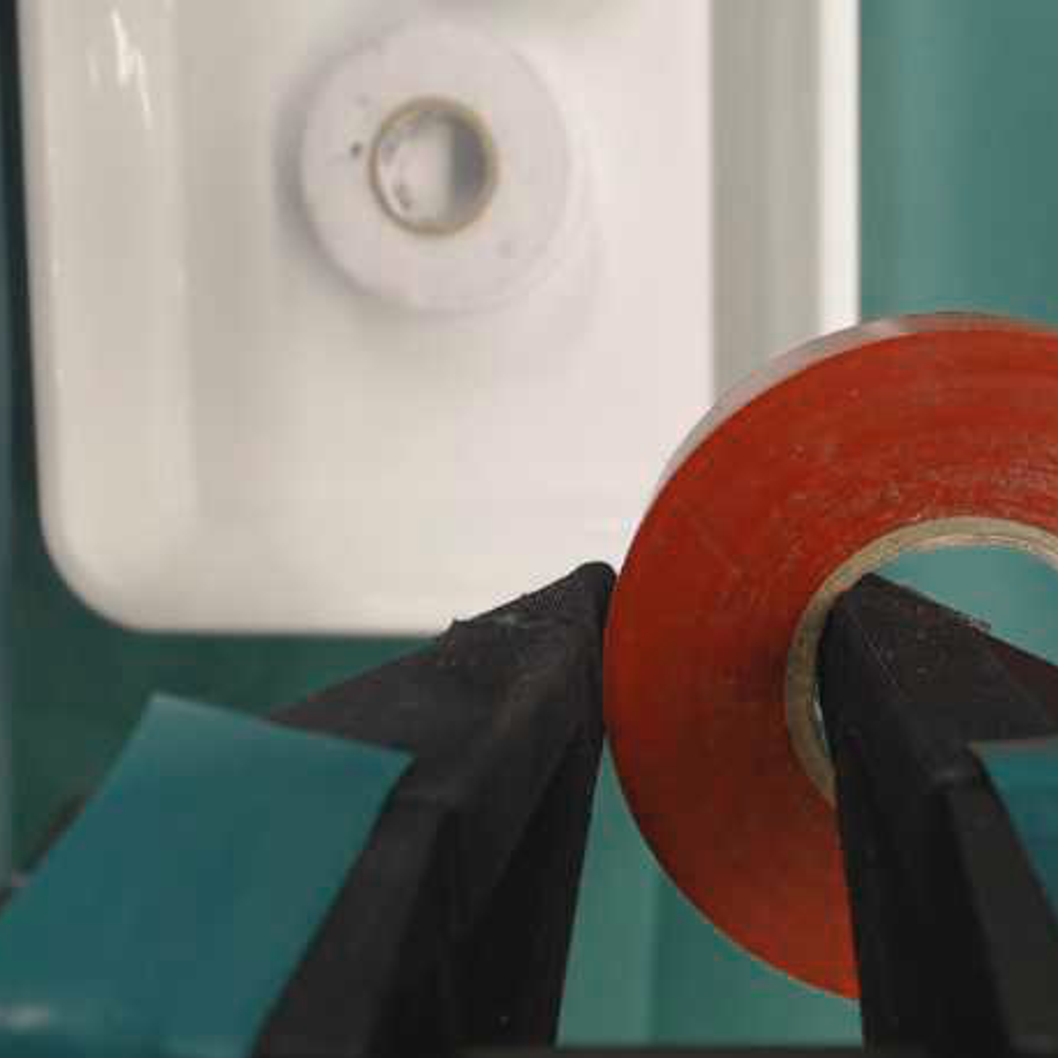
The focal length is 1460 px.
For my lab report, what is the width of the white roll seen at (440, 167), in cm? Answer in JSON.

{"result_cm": 7.6}

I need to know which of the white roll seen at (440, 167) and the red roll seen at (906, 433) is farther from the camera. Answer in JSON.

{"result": "white roll"}

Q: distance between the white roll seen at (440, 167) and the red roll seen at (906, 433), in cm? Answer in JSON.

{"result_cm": 30.9}

